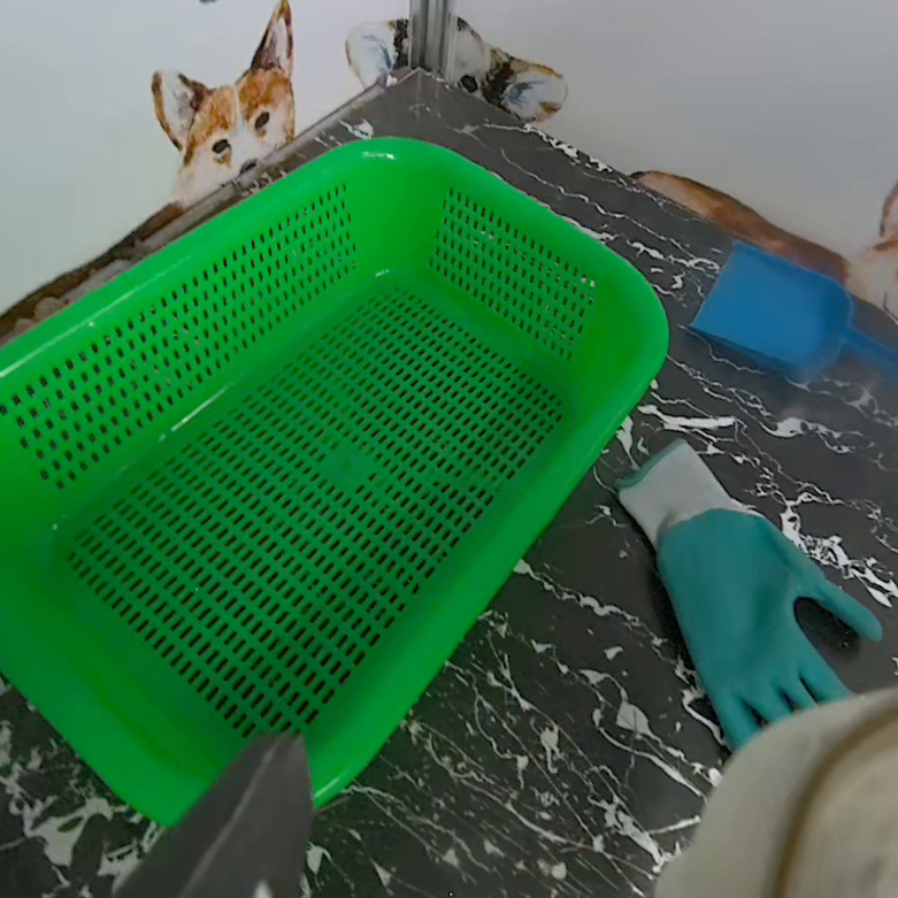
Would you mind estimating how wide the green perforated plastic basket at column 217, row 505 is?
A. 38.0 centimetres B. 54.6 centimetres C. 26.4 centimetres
C. 26.4 centimetres
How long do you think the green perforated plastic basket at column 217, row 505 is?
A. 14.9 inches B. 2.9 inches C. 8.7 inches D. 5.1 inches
A. 14.9 inches
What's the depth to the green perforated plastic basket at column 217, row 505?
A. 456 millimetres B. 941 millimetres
A. 456 millimetres
